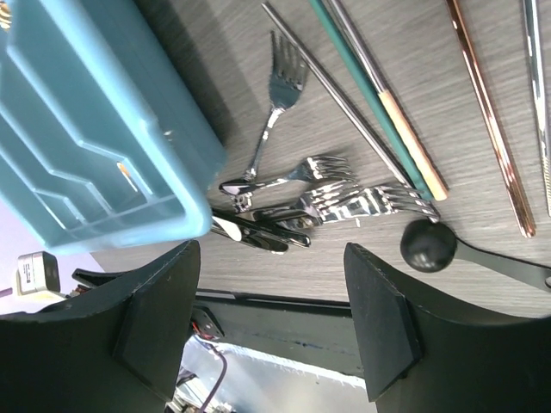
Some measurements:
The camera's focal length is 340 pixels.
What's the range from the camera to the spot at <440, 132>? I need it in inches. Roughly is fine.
Roughly 8 in.
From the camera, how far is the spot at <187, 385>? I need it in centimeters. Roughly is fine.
Roughly 102 cm.
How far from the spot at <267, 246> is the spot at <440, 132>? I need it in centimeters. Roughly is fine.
Roughly 20 cm.
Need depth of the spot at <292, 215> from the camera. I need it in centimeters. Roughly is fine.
Roughly 30 cm.
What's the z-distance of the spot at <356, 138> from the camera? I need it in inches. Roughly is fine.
Roughly 9 in.
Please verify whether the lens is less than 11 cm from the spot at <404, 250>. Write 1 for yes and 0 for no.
0
